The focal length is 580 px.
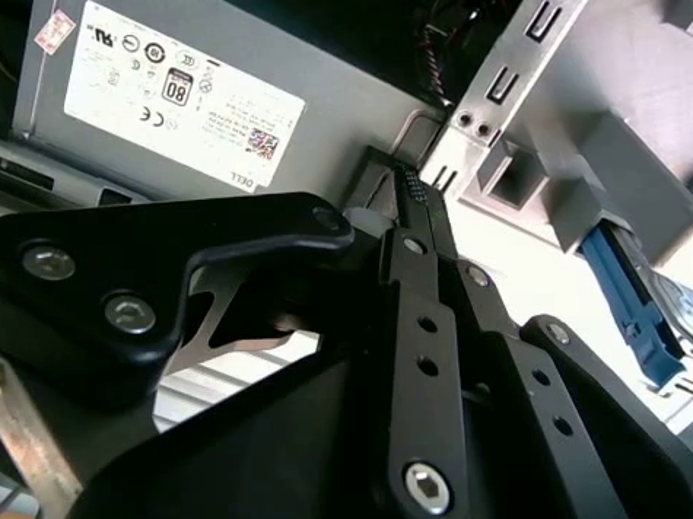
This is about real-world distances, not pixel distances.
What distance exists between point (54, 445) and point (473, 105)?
154mm

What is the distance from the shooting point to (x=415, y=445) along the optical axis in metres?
0.068

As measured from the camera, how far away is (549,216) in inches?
15.25

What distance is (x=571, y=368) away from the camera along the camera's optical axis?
0.345ft

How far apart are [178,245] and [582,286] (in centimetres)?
39.0

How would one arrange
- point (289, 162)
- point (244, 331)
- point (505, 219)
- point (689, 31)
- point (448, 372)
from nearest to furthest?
1. point (448, 372)
2. point (244, 331)
3. point (289, 162)
4. point (689, 31)
5. point (505, 219)

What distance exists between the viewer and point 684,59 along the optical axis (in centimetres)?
32.2

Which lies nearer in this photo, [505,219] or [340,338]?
[340,338]

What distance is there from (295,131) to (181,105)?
0.133 ft

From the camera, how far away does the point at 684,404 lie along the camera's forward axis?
481 millimetres

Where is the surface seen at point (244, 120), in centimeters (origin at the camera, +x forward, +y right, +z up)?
(20.4, -3.6, 4.9)

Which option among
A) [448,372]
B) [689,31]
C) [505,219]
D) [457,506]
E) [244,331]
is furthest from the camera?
[505,219]

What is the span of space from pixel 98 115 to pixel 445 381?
0.576 feet

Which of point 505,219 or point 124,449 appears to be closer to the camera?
point 124,449

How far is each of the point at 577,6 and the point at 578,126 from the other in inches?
7.98

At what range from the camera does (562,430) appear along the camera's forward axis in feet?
0.276

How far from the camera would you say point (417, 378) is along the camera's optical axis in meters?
0.079

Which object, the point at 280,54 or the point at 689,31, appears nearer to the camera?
the point at 280,54

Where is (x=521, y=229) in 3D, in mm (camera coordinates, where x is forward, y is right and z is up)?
(400, 123, 21)

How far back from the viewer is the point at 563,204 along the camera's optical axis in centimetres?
37.6

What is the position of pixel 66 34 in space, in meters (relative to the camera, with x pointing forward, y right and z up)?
(0.192, -0.093, 0.075)

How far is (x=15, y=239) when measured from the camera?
0.252 feet

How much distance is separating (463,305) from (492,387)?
0.073 ft
